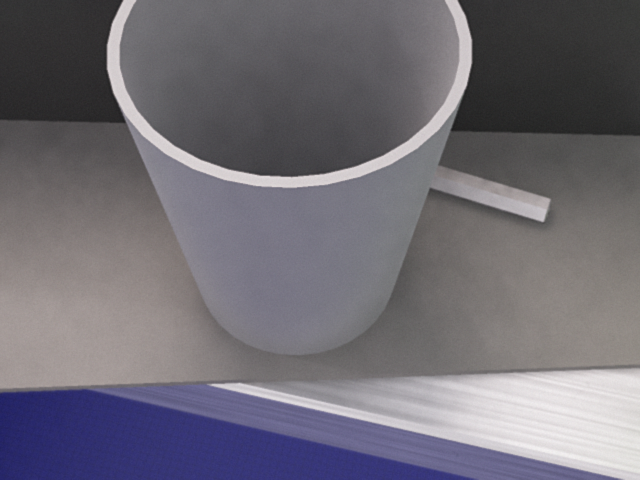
<question>Which object has the greater depth, point (10,99) or point (130,33)? Reply in plain English.</question>
<answer>Between point (10,99) and point (130,33), the one lying at greater depth is point (10,99).</answer>
<question>How far is the cup at (291,122) located from point (143,14)? (in millimetres) Reply in plain English.</question>
<answer>Between the cup at (291,122) and point (143,14), the distance is 76 millimetres.</answer>
<question>For the log: distance between point (446,66) and point (183,90)? (in millimetres) Reply in plain English.</question>
<answer>A string stretched from point (446,66) to point (183,90) would measure 79 millimetres.</answer>
<question>How far off is point (446,66) from whoever took this picture? (in millimetres) Reply in plain English.</question>
<answer>From the lens, point (446,66) is about 299 millimetres away.</answer>
<question>Which of these is closer to the viewer: point (237,156) or point (143,14)? Reply in plain English.</question>
<answer>Measured from the camera, the closer of point (237,156) and point (143,14) is point (143,14).</answer>
<question>Which is nearer to us in this shot, point (293,216) or the cup at (291,122)? Reply in plain English.</question>
<answer>Weighing point (293,216) against the cup at (291,122) for camera distance, the nearer is point (293,216).</answer>
<question>Estimate the distance from the camera to point (183,90). (in millimetres) Reply in plain English.</question>
<answer>The distance from the camera to point (183,90) is 330 millimetres.</answer>
<question>what's the real distance point (130,33) to point (293,216)
(in millimetres) Reply in plain English.</question>
<answer>In the real scene, point (130,33) and point (293,216) are separated by 67 millimetres, point to point.</answer>
